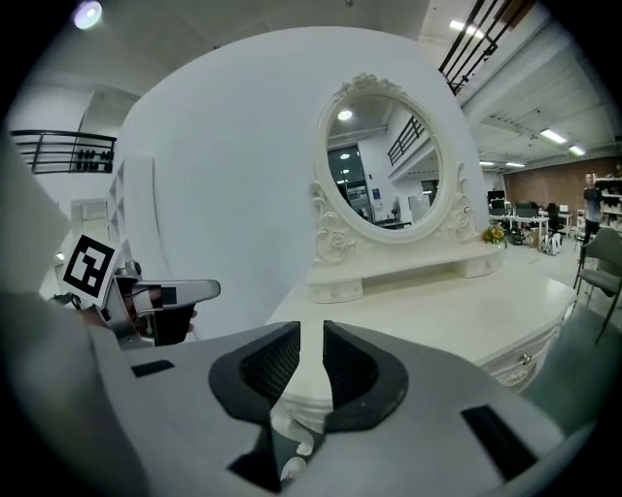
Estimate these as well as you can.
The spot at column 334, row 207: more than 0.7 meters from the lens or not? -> nope
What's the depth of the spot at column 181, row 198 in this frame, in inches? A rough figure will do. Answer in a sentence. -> The spot at column 181, row 198 appears at a camera distance of 28 inches.
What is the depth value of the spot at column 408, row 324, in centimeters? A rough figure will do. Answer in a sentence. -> The spot at column 408, row 324 has a depth from the camera of 29 centimeters.
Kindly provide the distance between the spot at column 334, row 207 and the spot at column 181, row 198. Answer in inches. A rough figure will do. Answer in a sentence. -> The Euclidean distance from the spot at column 334, row 207 to the spot at column 181, row 198 measures 36 inches.
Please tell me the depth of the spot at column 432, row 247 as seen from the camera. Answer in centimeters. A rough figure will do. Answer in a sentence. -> The camera sees the spot at column 432, row 247 at a depth of 47 centimeters.
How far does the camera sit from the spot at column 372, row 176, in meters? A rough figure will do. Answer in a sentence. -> The spot at column 372, row 176 has a depth from the camera of 4.53 meters.
